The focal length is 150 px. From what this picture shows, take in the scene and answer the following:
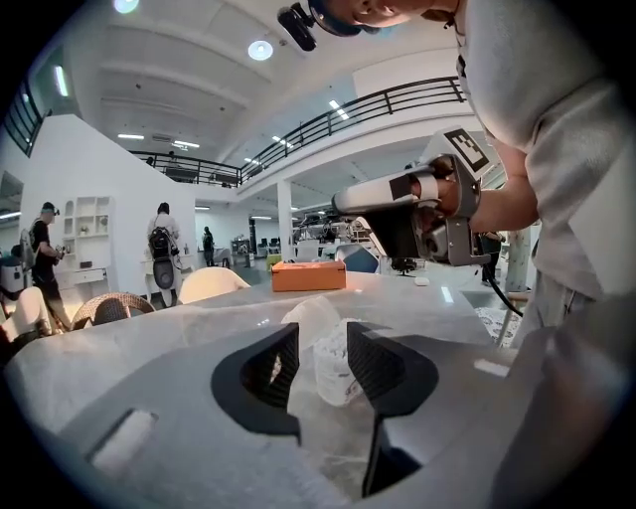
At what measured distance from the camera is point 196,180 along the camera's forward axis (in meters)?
3.719

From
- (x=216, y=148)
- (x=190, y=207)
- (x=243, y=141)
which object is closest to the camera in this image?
(x=190, y=207)

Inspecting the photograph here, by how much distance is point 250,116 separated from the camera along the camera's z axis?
13.204 feet

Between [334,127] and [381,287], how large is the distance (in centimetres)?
353.1

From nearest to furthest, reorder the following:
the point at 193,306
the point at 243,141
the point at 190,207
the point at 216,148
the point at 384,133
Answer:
the point at 193,306 < the point at 384,133 < the point at 190,207 < the point at 243,141 < the point at 216,148

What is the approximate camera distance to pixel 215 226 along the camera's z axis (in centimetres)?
472.5

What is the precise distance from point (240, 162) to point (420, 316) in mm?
9326

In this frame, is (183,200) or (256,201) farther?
(256,201)

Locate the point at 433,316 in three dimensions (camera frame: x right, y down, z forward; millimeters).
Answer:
(238, 141, 258)

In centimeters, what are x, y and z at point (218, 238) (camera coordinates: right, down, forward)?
(-372.2, -43.4, 484.2)

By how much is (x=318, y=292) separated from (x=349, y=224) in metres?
2.215

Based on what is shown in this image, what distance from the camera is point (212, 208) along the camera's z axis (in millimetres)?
4582

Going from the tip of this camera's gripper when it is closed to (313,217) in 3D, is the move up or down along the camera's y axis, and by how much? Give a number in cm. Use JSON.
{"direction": "up", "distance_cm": 76.9}

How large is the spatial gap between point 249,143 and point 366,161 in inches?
231.34

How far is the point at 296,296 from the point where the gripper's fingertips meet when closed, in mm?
344

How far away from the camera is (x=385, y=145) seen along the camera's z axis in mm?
2082

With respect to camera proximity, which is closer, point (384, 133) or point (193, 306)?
point (193, 306)

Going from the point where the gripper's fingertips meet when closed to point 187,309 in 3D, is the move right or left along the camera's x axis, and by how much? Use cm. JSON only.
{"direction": "left", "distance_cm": 37.1}

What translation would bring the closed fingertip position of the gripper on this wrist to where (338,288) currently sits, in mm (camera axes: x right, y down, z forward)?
(50, 73, 370)

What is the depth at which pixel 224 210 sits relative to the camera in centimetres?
494.5

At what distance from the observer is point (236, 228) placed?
5386mm

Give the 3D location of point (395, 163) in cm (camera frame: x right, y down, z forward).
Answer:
(177.2, -206.8, 309.3)

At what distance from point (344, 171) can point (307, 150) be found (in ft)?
3.879

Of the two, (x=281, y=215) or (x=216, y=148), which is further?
(x=216, y=148)

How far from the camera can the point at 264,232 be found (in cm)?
683.4

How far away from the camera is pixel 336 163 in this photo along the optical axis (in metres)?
2.761

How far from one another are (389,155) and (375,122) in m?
0.876
